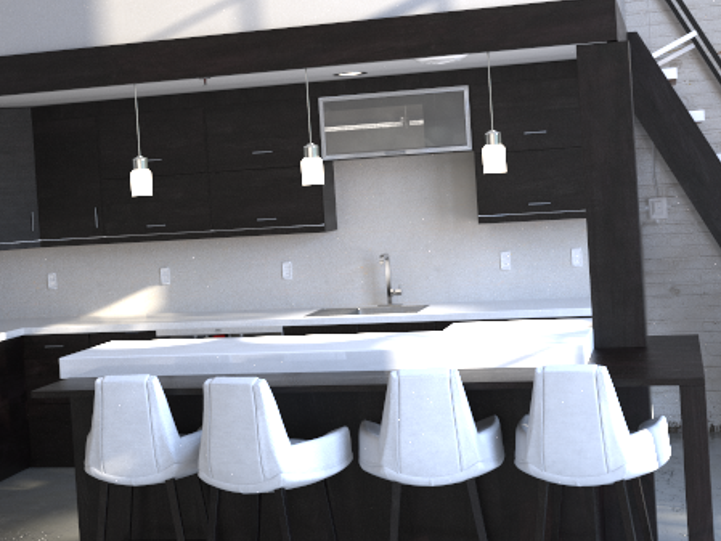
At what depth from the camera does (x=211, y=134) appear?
8747 millimetres

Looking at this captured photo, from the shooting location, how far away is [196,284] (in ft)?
30.1

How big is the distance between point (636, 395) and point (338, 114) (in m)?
2.98

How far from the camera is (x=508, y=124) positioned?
8367 millimetres

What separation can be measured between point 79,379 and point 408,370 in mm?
1608

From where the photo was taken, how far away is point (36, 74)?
6.81 meters

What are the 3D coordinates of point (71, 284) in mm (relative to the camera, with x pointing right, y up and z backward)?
(-1924, -98, -9366)

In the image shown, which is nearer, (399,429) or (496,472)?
(399,429)

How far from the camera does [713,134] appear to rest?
348 inches

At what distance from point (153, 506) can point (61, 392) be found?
0.73 metres

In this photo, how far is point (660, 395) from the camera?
29.6ft

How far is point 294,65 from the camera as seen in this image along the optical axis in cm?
653

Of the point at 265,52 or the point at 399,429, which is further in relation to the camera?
the point at 265,52

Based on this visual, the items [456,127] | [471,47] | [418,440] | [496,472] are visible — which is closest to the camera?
[418,440]

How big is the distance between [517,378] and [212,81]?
318 centimetres

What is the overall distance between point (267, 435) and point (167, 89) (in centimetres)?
350

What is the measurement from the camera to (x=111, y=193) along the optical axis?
8.91m

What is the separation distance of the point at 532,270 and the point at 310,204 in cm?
139

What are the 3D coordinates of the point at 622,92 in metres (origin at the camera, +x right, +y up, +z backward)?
(1.12, 0.77, -6.26)

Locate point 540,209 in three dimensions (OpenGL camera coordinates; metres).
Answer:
(1.03, 0.36, -8.37)

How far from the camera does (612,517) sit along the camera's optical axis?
21.0ft

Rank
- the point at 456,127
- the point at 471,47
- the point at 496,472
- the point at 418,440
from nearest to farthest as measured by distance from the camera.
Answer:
the point at 418,440
the point at 496,472
the point at 471,47
the point at 456,127

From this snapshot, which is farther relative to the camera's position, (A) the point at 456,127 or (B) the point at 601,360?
(A) the point at 456,127
